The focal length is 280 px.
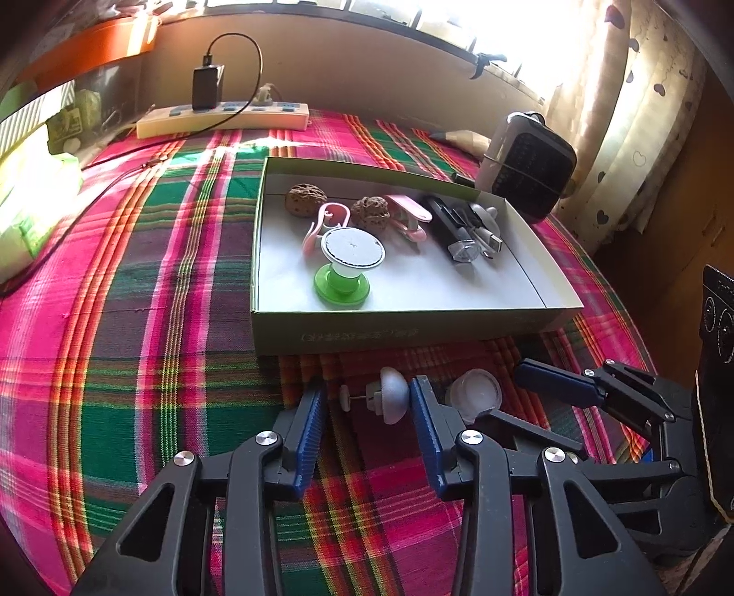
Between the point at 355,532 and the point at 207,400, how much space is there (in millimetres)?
88

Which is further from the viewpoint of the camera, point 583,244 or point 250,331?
point 583,244

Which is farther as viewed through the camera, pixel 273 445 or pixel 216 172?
pixel 216 172

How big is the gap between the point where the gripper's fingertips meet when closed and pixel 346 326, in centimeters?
3.1

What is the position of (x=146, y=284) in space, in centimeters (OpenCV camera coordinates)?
(-13.3, -1.7, 13.2)

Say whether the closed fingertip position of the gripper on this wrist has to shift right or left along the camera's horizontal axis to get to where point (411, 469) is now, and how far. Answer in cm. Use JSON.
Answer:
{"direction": "right", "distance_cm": 2.1}

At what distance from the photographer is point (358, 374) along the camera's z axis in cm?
14.0

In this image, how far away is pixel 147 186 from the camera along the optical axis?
18.1cm

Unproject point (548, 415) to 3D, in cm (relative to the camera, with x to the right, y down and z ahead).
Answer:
(12.5, 7.1, 15.5)

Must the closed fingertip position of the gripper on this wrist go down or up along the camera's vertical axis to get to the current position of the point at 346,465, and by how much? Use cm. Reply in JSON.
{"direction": "down", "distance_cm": 3.3}

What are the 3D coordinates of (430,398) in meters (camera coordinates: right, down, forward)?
(0.024, 0.032, 0.100)

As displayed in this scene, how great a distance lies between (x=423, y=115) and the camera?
504mm

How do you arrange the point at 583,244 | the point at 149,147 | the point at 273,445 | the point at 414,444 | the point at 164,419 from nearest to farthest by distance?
the point at 273,445 < the point at 164,419 < the point at 414,444 < the point at 149,147 < the point at 583,244

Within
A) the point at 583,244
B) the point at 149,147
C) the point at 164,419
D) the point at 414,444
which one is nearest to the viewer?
the point at 164,419

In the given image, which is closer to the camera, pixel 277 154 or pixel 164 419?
pixel 164 419

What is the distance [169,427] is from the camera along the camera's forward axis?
9.6cm

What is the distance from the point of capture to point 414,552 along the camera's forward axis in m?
0.09

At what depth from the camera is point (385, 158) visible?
1.052ft

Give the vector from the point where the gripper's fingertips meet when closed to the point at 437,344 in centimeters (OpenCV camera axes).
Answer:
(4.2, -1.6, 3.0)

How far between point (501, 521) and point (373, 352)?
0.363ft

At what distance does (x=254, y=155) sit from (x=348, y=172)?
0.12 meters

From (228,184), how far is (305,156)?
10.0 cm

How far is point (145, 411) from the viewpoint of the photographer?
95mm

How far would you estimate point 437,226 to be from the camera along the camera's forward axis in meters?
0.22

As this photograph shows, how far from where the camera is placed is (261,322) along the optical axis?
10.6cm

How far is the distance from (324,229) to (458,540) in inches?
7.76

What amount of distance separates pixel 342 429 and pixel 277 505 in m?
0.05
